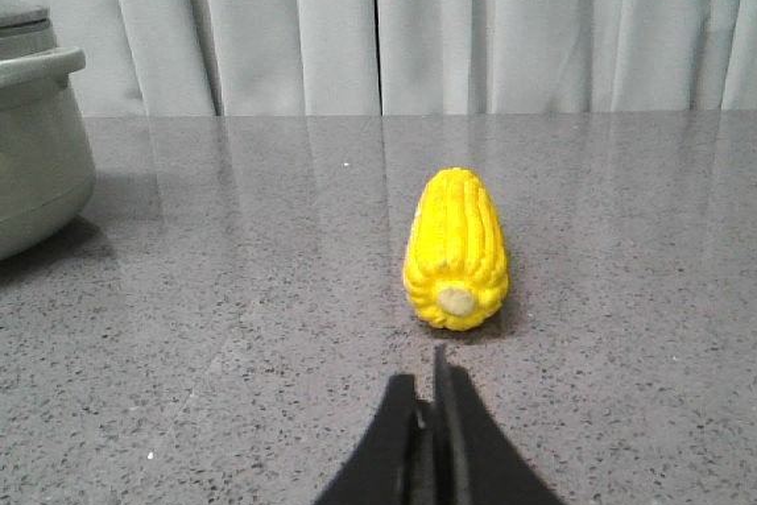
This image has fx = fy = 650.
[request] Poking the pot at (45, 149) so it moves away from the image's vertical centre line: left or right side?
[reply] right
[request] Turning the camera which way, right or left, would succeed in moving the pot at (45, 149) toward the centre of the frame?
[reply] left
